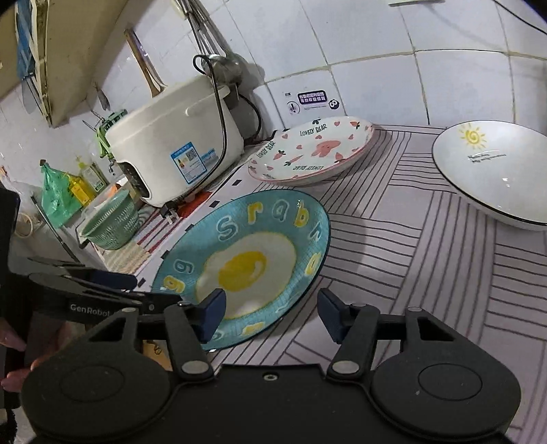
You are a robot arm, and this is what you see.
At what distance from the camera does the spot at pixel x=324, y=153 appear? 37.6 cm
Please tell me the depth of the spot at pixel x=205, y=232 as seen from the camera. 31.9 cm
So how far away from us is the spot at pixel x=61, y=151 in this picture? 113.1 cm
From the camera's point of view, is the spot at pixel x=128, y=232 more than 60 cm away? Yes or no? no
